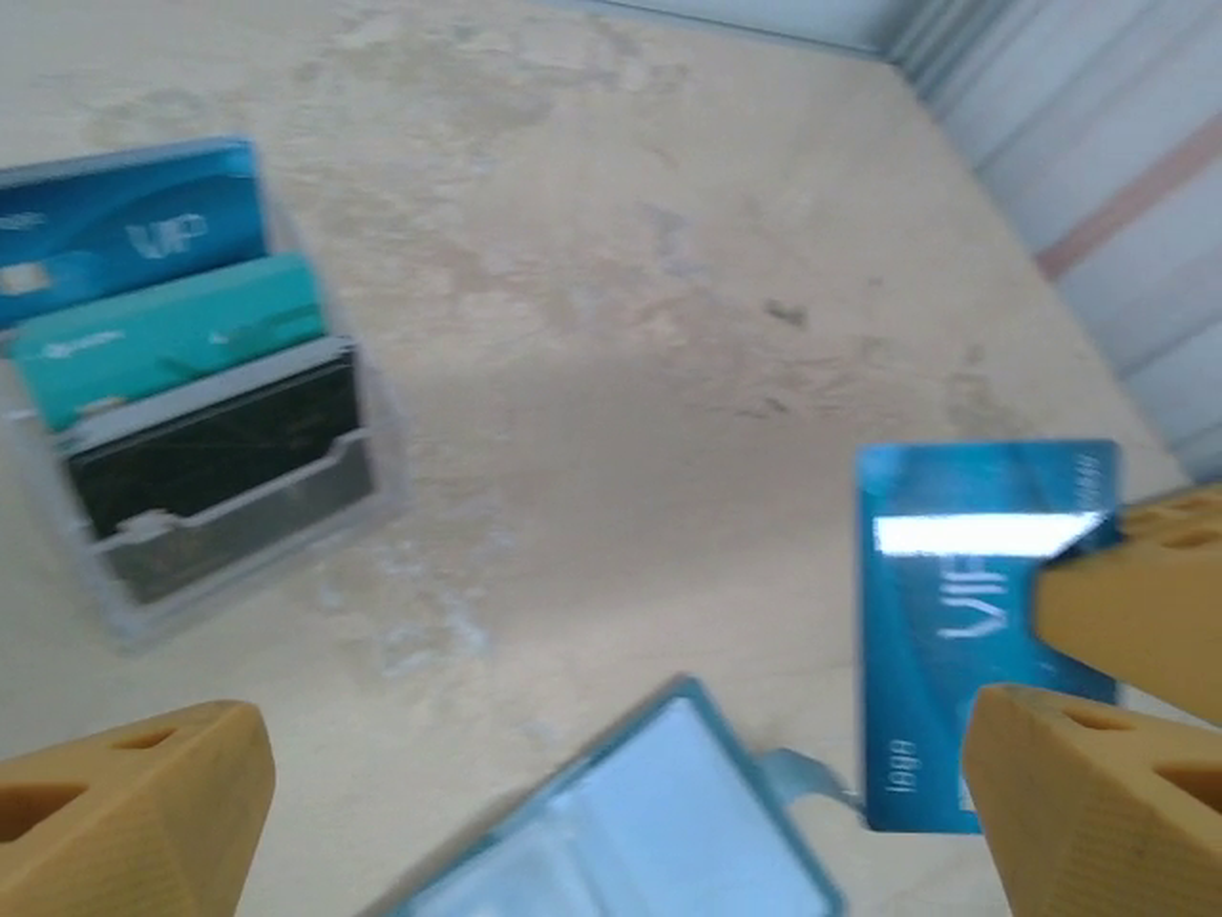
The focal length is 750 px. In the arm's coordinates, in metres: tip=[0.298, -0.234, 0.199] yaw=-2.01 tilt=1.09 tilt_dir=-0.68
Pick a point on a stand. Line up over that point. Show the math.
Stand: pixel (245, 543)
Going straight down, the gripper lands at: (366, 851)
Error right in the picture: about -0.059 m
Error up in the picture: about 0.088 m
Picture right, in the arm's axes = (cos(yaw), sin(yaw)) = (cos(-2.01), sin(-2.01)) = (-0.425, -0.905)
Picture up, in the arm's axes = (-sin(yaw), cos(yaw)) = (0.905, -0.425)
Move = error right * picture right + error up * picture up = -0.059 * (-0.425, -0.905) + 0.088 * (0.905, -0.425) = (0.105, 0.016) m
Goal = tip + move = (0.298, -0.234) + (0.105, 0.016) = (0.403, -0.218) m
Distance to move = sqrt(0.105^2 + 0.016^2) = 0.106 m
Lined up already (within 0.02 m)? 0.106 >= 0.02, so no
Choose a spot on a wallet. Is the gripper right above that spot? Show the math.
Wallet: pixel (631, 841)
Going straight down, the gripper lands at: (366, 851)
Error right in the picture: about 0.089 m
Error up in the picture: about 0.006 m
Picture right, in the arm's axes = (cos(yaw), sin(yaw)) = (cos(-2.01), sin(-2.01)) = (-0.425, -0.905)
Picture up, in the arm's axes = (-sin(yaw), cos(yaw)) = (0.905, -0.425)
Move = error right * picture right + error up * picture up = 0.089 * (-0.425, -0.905) + 0.006 * (0.905, -0.425) = (-0.032, -0.083) m
Goal = tip + move = (0.298, -0.234) + (-0.032, -0.083) = (0.266, -0.317) m
Distance to move = sqrt((-0.032)^2 + (-0.083)^2) = 0.089 m
Lined up (within 0.02 m)? 0.089 >= 0.02, so no
